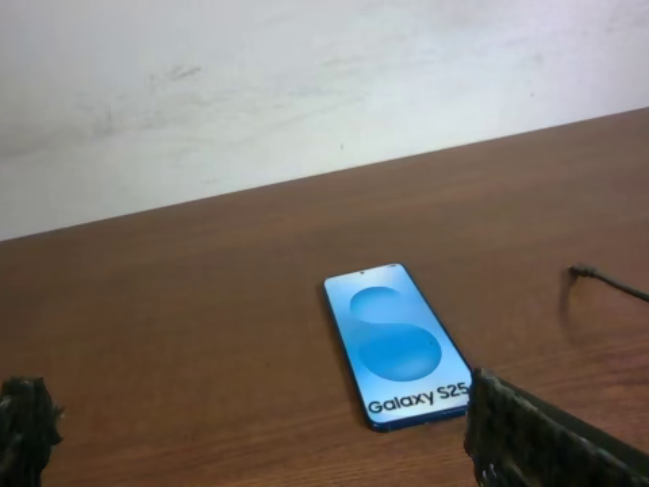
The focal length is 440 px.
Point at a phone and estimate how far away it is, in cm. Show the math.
Location: (407, 364)
Endpoints: (349, 361), (445, 330)
Apparent span = sqrt((445 - 349)^2 + (361 - 330)^2) = 101 px
True span ≈ 7.4 cm
Depth = focal length * true span / apparent span = 440 * 7.4 / 101 = 32.2 cm
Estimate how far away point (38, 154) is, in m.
0.590
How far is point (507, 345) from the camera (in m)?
0.307
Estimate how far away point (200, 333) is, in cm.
38.3
